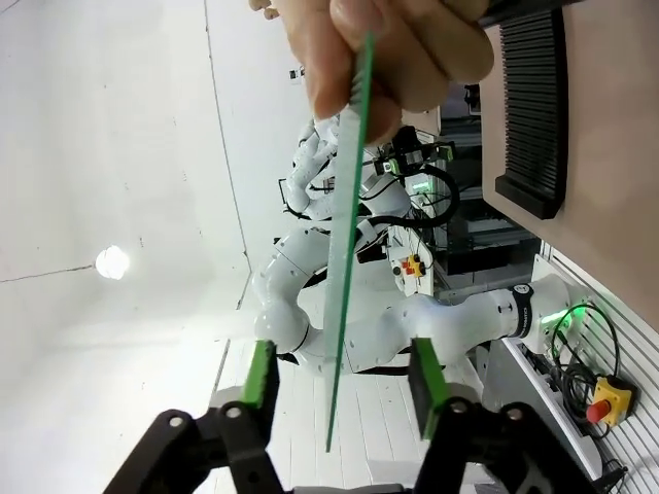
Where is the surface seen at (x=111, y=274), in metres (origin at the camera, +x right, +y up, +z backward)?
(-1.971, -0.170, -2.921)

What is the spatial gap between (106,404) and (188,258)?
2.708 meters

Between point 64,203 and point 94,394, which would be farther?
point 64,203

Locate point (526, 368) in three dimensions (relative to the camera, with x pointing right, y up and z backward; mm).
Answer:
(529, -308, -879)

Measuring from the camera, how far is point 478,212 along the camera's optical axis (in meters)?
2.170

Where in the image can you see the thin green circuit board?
(348, 206)

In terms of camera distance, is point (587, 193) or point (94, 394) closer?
point (587, 193)

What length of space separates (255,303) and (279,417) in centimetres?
195.1

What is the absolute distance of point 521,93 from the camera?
1.863 feet

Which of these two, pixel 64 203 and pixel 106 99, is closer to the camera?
pixel 106 99

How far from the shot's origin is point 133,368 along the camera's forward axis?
3549mm

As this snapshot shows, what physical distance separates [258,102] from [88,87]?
2.569m

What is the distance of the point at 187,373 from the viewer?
11.439ft

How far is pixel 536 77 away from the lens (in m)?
0.505

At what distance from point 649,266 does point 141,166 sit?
5.487 metres

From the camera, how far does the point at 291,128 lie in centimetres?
481.0

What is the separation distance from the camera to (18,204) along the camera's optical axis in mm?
3733

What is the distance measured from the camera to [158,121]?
4494 mm
